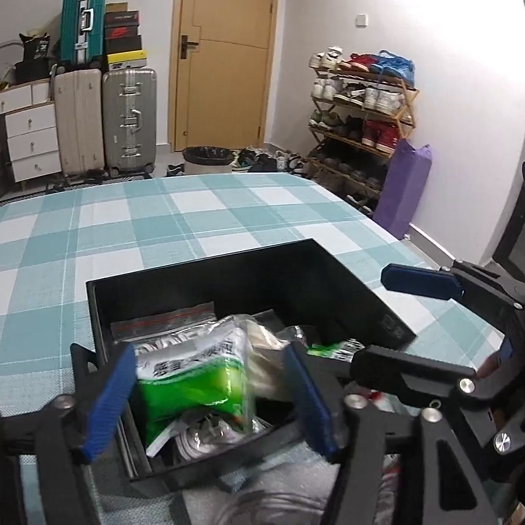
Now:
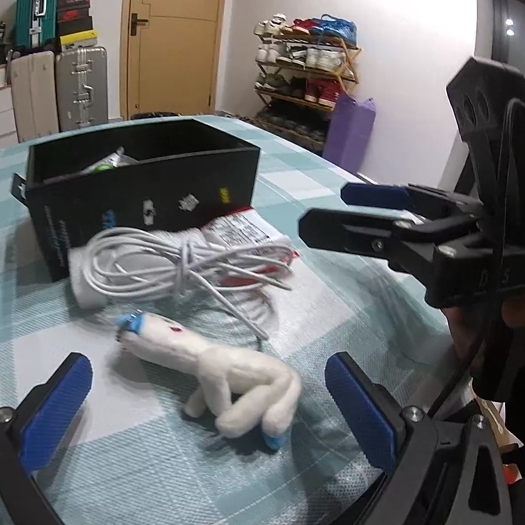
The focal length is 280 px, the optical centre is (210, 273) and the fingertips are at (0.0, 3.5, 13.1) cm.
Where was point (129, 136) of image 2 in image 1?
[219, 272]
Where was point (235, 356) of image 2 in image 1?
out of view
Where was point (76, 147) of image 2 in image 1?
[150, 283]
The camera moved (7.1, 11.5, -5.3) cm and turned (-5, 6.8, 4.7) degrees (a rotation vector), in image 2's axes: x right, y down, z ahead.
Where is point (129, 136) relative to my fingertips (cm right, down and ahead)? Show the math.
Match in image 1: (219, 272)
Lens distortion: too large to triangulate
Depth by eye ≈ 25.0 cm
Right of the camera ≈ -8.2 cm
Down from the camera ≈ -13.8 cm
From the fingertips = (right, down, depth) - fingertips = (-8.2, -13.8, 25.0) - (0.0, 3.5, 13.1) = (-8.2, -17.3, 11.9) cm
Between the fingers? no
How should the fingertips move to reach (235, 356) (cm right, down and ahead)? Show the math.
Match in image 1: out of view, so can't triangulate
Depth by eye ≈ 11.4 cm
Right of the camera = (x - centre x) * depth / focal length = (235 - 210) * 11.4 / 280 = 1.0 cm
Down from the camera = (y - centre y) * depth / focal length = (356 - 273) * 11.4 / 280 = 3.4 cm
From the fingertips = (right, down, depth) - fingertips = (1.0, 3.4, 11.4) - (0.0, 3.5, 13.1) = (1.0, -0.1, -1.7) cm
Between the fingers? yes
